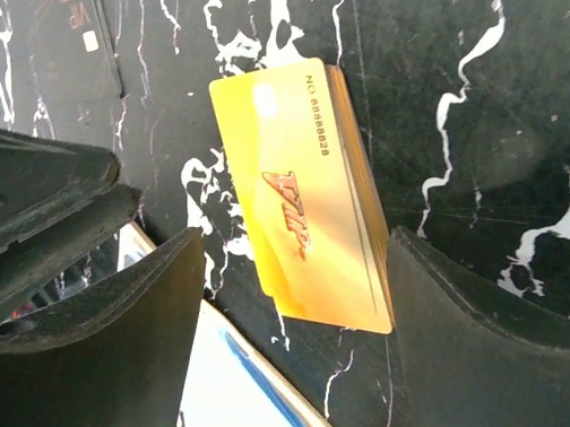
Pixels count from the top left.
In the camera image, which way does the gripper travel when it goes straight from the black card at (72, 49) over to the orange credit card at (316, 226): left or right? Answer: right
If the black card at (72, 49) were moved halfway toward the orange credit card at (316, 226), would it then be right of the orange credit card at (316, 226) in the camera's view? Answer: no
